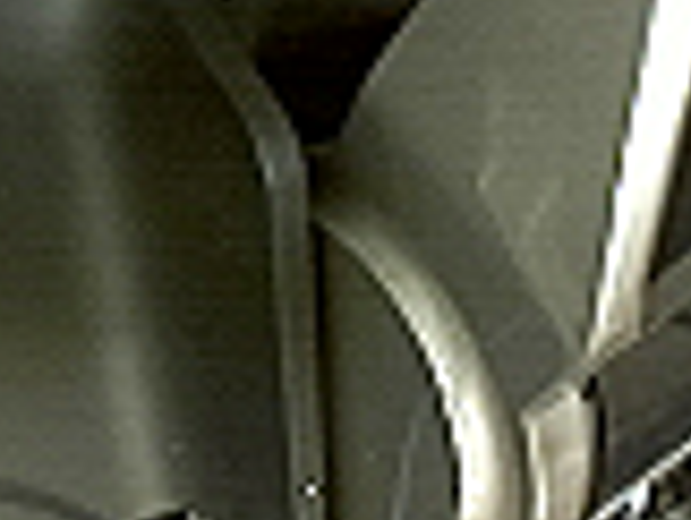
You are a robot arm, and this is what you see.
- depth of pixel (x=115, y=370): 0.199 meters.
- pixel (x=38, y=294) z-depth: 0.184 meters.
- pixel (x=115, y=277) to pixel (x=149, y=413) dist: 0.041 meters.
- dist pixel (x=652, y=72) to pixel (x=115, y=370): 0.145 meters.
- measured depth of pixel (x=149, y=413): 0.206 meters.
